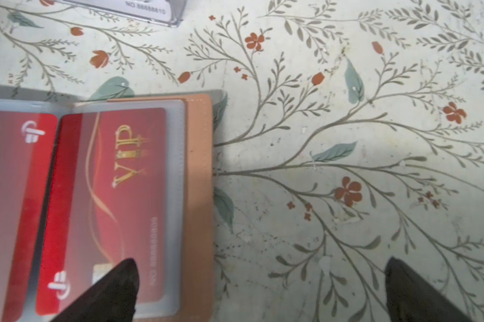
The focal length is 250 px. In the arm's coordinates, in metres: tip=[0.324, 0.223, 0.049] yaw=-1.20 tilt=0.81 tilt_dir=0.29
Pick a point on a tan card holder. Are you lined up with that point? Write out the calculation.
Tan card holder: at (198, 202)
Going straight down, the gripper lands at: (255, 260)
Gap right in the picture ≈ -0.028 m
Gap up in the picture ≈ 0.026 m
Picture right, in the arm's axes = (cos(yaw), sin(yaw)) = (cos(-1.20), sin(-1.20)) = (0.362, -0.932)
Picture up, in the arm's axes = (-sin(yaw), cos(yaw)) = (0.932, 0.362)
Move = gap right * picture right + gap up * picture up = -0.028 * (0.362, -0.932) + 0.026 * (0.932, 0.362) = (0.014, 0.036) m
Goal = tip + move = (0.324, 0.223) + (0.014, 0.036) = (0.338, 0.259) m
Length of the move = sqrt(0.014^2 + 0.036^2) = 0.039 m
Lined up (within 0.02 m)? 0.039 >= 0.02, so no
